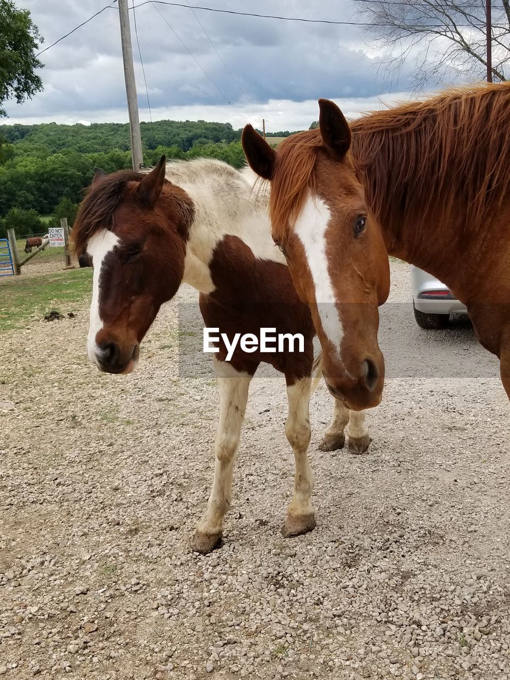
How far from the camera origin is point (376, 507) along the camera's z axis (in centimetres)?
304

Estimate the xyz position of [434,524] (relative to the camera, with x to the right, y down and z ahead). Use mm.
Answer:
(1085, 1114, 2824)

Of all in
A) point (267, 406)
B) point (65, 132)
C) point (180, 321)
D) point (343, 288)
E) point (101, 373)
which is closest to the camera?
point (343, 288)

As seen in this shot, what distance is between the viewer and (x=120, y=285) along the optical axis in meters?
2.25

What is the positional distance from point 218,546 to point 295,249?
1971 mm

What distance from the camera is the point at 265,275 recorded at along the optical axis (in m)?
2.66

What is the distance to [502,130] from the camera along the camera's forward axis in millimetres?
1811

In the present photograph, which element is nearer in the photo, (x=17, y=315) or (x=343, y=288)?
(x=343, y=288)

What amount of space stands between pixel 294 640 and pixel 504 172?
2.17 meters

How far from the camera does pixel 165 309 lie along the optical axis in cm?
960

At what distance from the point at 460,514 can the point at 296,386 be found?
133 cm

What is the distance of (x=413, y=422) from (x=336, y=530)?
5.59 ft

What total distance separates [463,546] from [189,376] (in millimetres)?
3783

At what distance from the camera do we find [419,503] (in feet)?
9.96

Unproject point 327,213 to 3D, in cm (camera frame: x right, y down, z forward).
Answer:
(24, -42, 156)

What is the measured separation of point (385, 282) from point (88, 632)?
82.5 inches

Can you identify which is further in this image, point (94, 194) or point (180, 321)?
point (180, 321)

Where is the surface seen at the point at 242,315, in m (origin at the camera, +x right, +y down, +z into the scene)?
(-0.07, -0.14, 2.66)

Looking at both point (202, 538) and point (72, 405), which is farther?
point (72, 405)

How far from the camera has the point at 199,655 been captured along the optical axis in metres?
2.05

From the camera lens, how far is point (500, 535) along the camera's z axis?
8.83ft

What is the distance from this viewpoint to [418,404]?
14.9ft

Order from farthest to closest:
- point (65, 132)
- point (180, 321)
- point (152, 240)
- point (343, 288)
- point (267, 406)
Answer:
point (65, 132), point (180, 321), point (267, 406), point (152, 240), point (343, 288)
